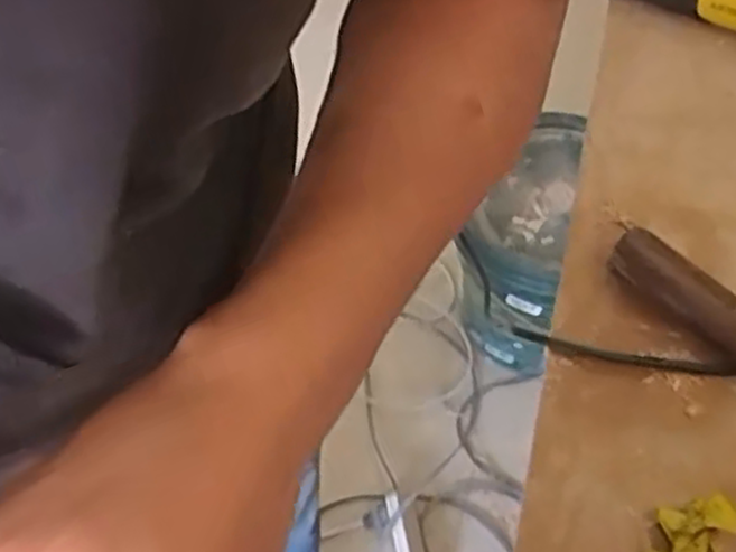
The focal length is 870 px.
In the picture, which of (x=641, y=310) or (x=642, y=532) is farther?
(x=641, y=310)

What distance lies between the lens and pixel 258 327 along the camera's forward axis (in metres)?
0.254

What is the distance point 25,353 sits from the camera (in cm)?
19.9

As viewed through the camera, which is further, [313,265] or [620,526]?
[620,526]

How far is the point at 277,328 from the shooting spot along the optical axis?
0.254 meters

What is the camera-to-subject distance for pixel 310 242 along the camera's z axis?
264 millimetres

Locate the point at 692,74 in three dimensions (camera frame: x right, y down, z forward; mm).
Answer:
(260, -162, 659)

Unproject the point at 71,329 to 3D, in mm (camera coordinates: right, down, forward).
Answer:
(-63, 11, 202)

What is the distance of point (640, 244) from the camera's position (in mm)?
539

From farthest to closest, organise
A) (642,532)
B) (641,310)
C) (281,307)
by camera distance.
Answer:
(641,310) > (642,532) > (281,307)

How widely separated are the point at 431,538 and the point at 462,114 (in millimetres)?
1028

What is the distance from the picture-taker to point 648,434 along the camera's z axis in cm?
49.9

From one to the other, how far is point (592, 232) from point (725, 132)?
5.78 inches

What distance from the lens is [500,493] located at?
4.106ft

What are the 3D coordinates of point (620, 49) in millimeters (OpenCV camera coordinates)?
(199, -179, 657)

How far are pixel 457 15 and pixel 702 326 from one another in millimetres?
309

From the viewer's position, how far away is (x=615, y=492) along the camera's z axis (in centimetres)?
49.0

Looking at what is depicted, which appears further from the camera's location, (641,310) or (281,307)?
(641,310)

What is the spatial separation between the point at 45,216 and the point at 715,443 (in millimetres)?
447

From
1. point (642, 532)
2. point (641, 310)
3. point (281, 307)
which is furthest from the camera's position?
point (641, 310)

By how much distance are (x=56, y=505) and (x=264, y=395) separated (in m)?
0.056

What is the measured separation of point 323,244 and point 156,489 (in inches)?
3.23

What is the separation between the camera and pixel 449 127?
11.83 inches
